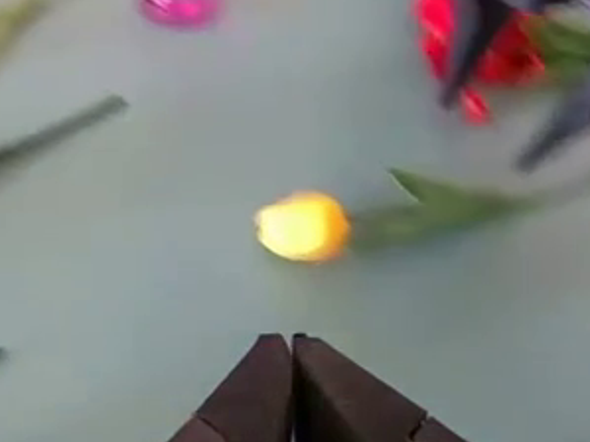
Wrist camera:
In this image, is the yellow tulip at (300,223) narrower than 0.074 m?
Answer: Yep.
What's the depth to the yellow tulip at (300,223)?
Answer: 0.335 m.
